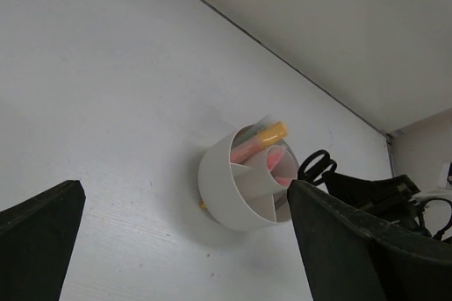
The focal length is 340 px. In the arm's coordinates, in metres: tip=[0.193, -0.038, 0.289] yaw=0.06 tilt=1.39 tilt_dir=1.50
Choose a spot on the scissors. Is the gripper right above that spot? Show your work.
Scissors: pixel (308, 173)
Going straight down, the gripper lands at: (42, 266)
Error right in the picture ≈ 0.313 m
Error up in the picture ≈ 0.136 m
Picture right, in the arm's axes = (cos(yaw), sin(yaw)) = (cos(0.06), sin(0.06)) = (0.998, 0.060)
Picture up, in the arm's axes = (-sin(yaw), cos(yaw)) = (-0.060, 0.998)
Move = error right · picture right + error up · picture up = 0.313 · (0.998, 0.060) + 0.136 · (-0.060, 0.998) = (0.304, 0.155) m
New position = tip + move = (0.193, -0.038) + (0.304, 0.155) = (0.497, 0.117) m
Distance to move = √(0.304² + 0.155²) = 0.341 m
Lined up (within 0.02 m)? 0.341 ≥ 0.02, so no
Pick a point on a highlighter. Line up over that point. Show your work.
Highlighter: pixel (276, 132)
Going straight down, the gripper lands at: (42, 266)
Error right in the picture ≈ 0.242 m
Error up in the picture ≈ 0.177 m
Picture right, in the arm's axes = (cos(yaw), sin(yaw)) = (cos(0.06), sin(0.06)) = (0.998, 0.060)
Picture up, in the arm's axes = (-sin(yaw), cos(yaw)) = (-0.060, 0.998)
Move = error right · picture right + error up · picture up = 0.242 · (0.998, 0.060) + 0.177 · (-0.060, 0.998) = (0.231, 0.191) m
New position = tip + move = (0.193, -0.038) + (0.231, 0.191) = (0.424, 0.153) m
Distance to move = √(0.231² + 0.191²) = 0.300 m
Lined up already (within 0.02 m)? 0.300 ≥ 0.02, so no
